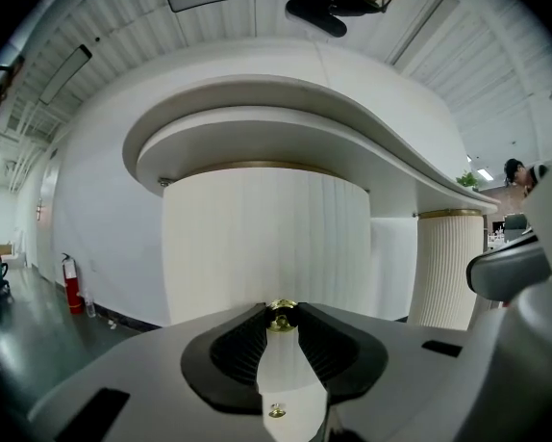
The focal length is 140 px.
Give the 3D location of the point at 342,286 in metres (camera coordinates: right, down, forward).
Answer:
(0.061, 0.059, 0.117)

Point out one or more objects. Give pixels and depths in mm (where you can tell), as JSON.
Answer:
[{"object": "white counter", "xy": [292, 108], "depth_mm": 94}, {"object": "small brass knob", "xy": [282, 321], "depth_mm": 93}, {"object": "red fire extinguisher", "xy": [73, 283]}, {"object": "fluted white column", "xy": [448, 268]}]

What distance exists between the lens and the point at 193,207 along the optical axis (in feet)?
0.377

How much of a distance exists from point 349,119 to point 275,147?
0.069 metres

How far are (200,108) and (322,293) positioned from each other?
17.6 centimetres

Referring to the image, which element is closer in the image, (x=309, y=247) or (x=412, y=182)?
(x=309, y=247)

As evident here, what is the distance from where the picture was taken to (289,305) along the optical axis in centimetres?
9.6

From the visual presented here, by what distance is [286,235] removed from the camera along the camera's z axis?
0.109 metres

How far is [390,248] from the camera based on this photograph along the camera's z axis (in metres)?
0.683

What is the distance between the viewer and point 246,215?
0.356 feet

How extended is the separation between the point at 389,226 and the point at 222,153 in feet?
2.955

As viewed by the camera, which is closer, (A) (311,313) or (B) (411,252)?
(A) (311,313)

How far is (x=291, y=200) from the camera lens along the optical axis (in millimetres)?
113

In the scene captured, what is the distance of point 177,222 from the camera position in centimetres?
12.0

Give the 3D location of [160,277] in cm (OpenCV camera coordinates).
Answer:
(-60.6, 28.4, 61.5)

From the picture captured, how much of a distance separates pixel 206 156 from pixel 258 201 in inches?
3.23

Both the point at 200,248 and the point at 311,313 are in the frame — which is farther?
the point at 200,248

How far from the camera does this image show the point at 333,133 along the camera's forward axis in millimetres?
104
